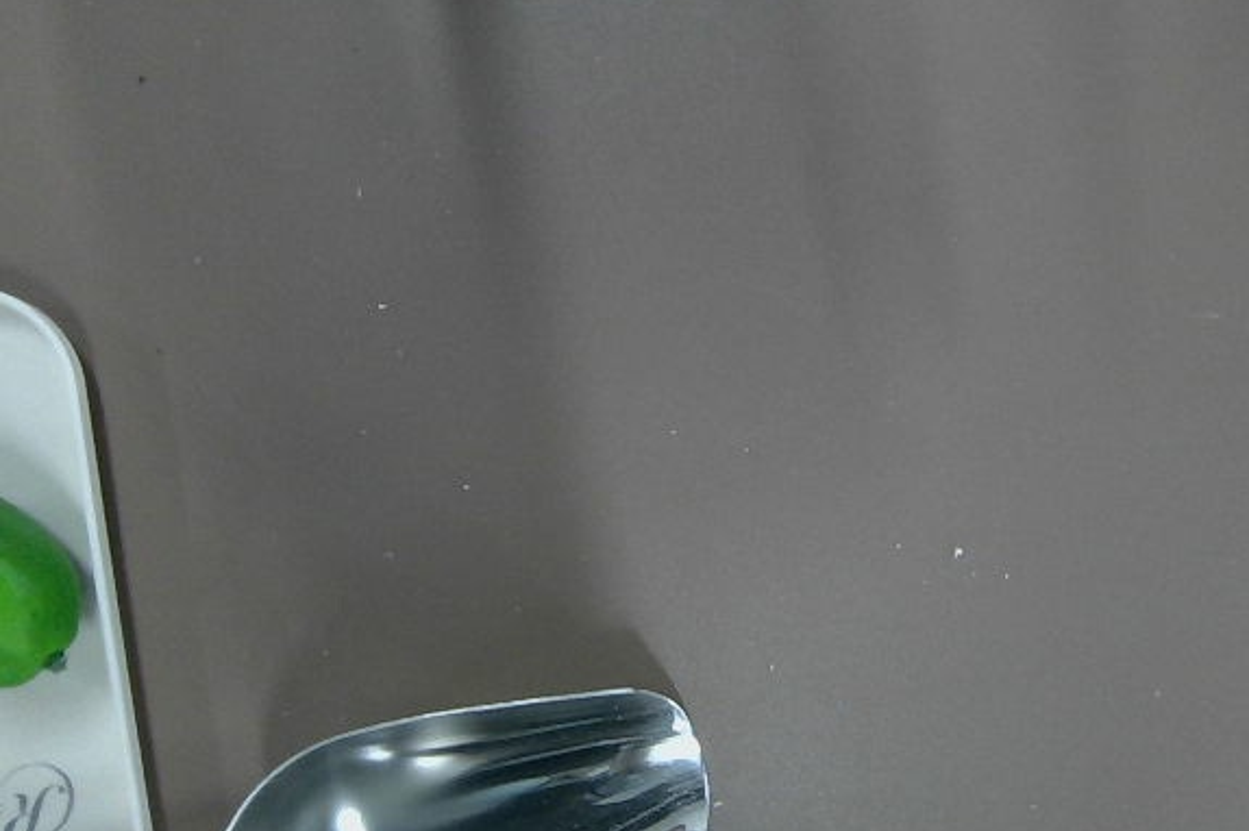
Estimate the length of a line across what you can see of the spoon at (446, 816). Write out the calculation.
Real size ≈ 14.2 cm
Opposite edges: (233, 816), (706, 816)
Size in pixels = 706 - 233 = 473 px
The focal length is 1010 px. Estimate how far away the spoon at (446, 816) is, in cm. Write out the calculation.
Distance from the camera = focal length · real size / size in pixels = 1010 · 14.2 / 473 = 30.3 cm
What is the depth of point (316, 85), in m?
0.320
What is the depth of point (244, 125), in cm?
32.1
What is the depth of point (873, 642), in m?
0.327
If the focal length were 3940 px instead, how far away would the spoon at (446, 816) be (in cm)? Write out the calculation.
Distance from the camera = focal length · real size / size in pixels = 3940 · 14.2 / 473 = 118.3 cm
